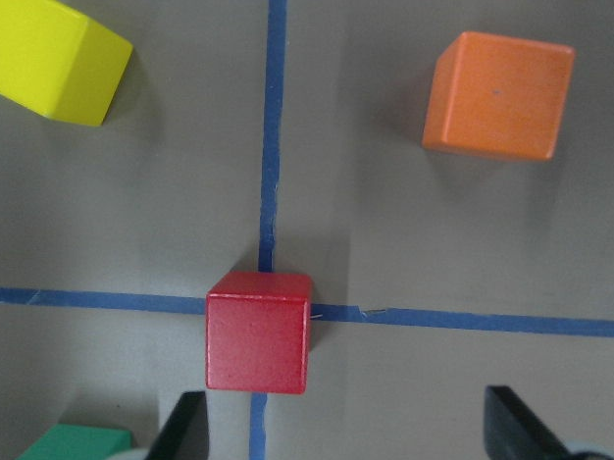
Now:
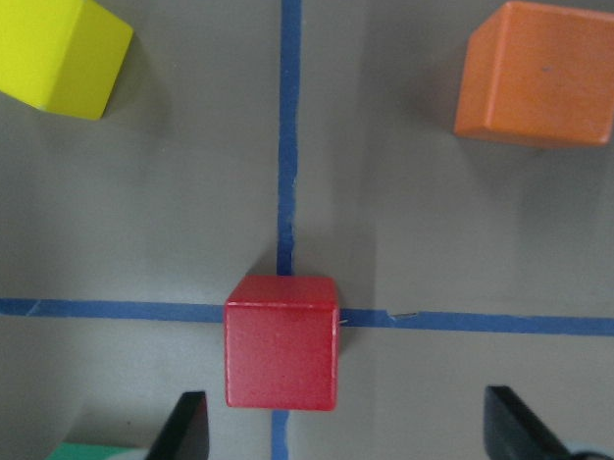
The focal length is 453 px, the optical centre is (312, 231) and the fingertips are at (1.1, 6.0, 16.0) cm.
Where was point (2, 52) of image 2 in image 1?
[13, 65]
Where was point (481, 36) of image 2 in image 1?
[444, 60]
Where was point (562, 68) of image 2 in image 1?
[511, 91]
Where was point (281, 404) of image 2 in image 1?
[256, 387]
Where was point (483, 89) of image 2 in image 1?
[442, 108]
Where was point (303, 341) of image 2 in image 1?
[277, 330]
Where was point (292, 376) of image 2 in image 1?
[266, 361]
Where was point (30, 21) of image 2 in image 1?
[40, 37]
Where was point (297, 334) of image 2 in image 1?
[271, 323]
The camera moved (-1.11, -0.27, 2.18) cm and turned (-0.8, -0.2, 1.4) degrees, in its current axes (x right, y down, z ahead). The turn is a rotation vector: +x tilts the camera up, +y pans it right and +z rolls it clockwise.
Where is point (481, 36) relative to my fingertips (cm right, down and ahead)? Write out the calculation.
In image 1: (444, 60)
Lens distortion: small
Without the rotation = (444, 60) rotated by (0.8, 0.2, -1.4) degrees = (442, 49)
Disparity in x = 442 - 481 = -39 px
Pixels from centre = 442 - 312 = 130 px
Depth = (focal length * move right - pixels from centre * move ahead) / disparity = (453 * (-1.11) - 130 * 2.18) / (-39) = (-502.83 - 283.4) / (-39) = -786.23 / (-39) = 20.2 cm
Right of the camera = (x - centre x) * depth / focal length = (481 - 312) * 20.2 / 453 = 7.5 cm
Down from the camera = (y - centre y) * depth / focal length = (36 - 231) * 20.2 / 453 = -8.7 cm
Offset = (right, down, depth) - fingertips = (7.5, -8.7, 20.2) - (1.1, 6.0, 16.0) = (6.4, -14.7, 4.2) cm
Is that point where the fingertips would close? no
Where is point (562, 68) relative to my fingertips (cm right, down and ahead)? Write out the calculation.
In image 1: (511, 91)
Lens distortion: small
Without the rotation = (511, 91) rotated by (0.8, 0.2, -1.4) degrees = (510, 79)
Disparity in x = 510 - 562 = -52 px
Pixels from centre = 510 - 312 = 198 px
Depth = (focal length * move right - pixels from centre * move ahead) / disparity = (453 * (-1.11) - 198 * 2.18) / (-52) = (-502.83 - 431.64) / (-52) = -934.47 / (-52) = 18.0 cm
Right of the camera = (x - centre x) * depth / focal length = (562 - 312) * 18.0 / 453 = 9.9 cm
Down from the camera = (y - centre y) * depth / focal length = (68 - 231) * 18.0 / 453 = -6.5 cm
Offset = (right, down, depth) - fingertips = (9.9, -6.5, 18.0) - (1.1, 6.0, 16.0) = (8.8, -12.5, 2.0) cm
Is that point where the fingertips would close? no
